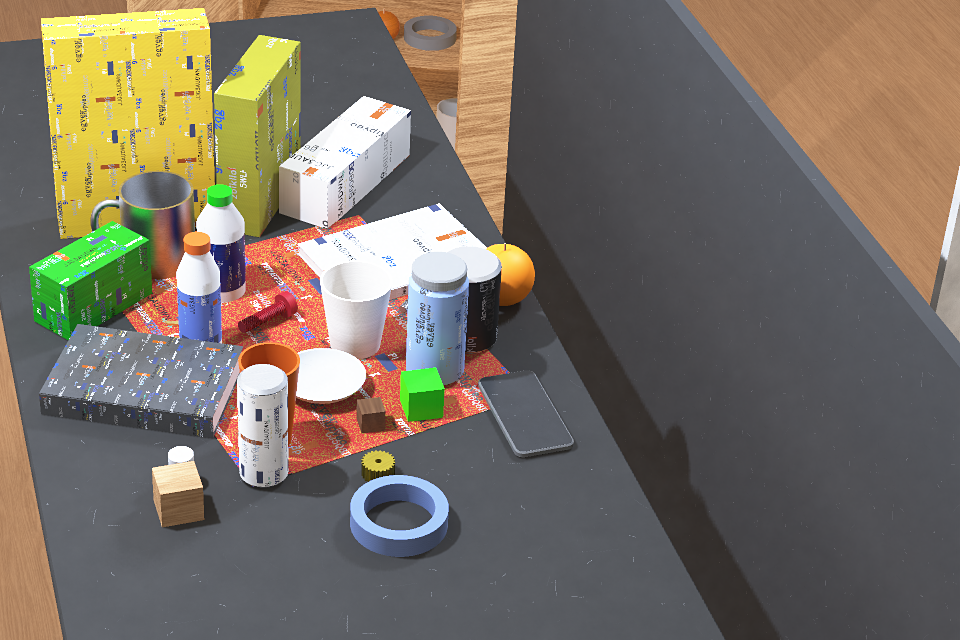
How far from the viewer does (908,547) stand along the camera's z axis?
2167mm

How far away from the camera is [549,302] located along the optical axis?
3283 millimetres

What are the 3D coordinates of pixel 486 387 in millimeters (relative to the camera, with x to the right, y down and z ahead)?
(8, 78, 2369)

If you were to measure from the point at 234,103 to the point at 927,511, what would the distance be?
3.208 feet

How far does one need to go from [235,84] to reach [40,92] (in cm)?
48.3

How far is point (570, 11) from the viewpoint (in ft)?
9.831

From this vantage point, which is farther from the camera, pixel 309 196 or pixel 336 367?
pixel 309 196

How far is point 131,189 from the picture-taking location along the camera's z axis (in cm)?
253.5

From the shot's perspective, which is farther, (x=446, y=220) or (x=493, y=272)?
(x=446, y=220)

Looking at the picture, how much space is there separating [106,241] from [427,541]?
595 millimetres

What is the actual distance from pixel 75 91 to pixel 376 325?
18.61 inches

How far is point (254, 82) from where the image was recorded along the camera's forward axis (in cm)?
253.7

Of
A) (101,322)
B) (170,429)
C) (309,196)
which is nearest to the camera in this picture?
(170,429)

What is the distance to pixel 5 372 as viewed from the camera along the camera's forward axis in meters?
3.737

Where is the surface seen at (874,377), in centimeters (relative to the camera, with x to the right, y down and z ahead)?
(42.3, 6.2, 219.2)

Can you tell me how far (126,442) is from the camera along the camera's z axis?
227.0cm

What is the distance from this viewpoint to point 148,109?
251.5 centimetres
